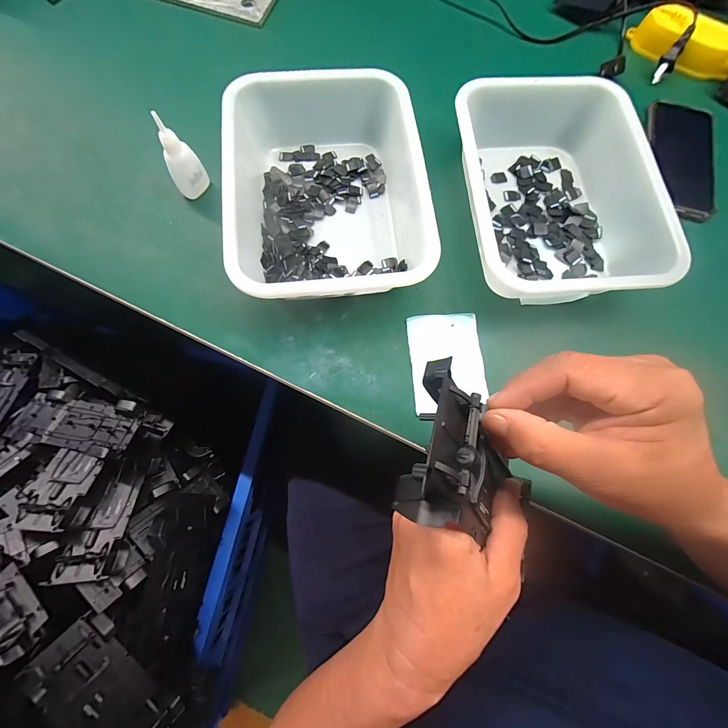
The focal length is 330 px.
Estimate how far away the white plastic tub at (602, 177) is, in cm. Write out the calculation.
Opposite edges: (468, 193), (669, 195)
True span ~ 20.9 cm
Span in pixels = sqrt((669 - 468)**2 + (195 - 193)**2) = 201 px
Distance = focal length * true span / span in pixels = 330 * 20.9 / 201 = 34.3 cm
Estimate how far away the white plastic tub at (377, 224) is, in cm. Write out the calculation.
Opposite edges: (327, 69), (327, 298)
True span ~ 23.2 cm
Span in pixels = 298 - 69 = 229 px
Distance = focal length * true span / span in pixels = 330 * 23.2 / 229 = 33.4 cm
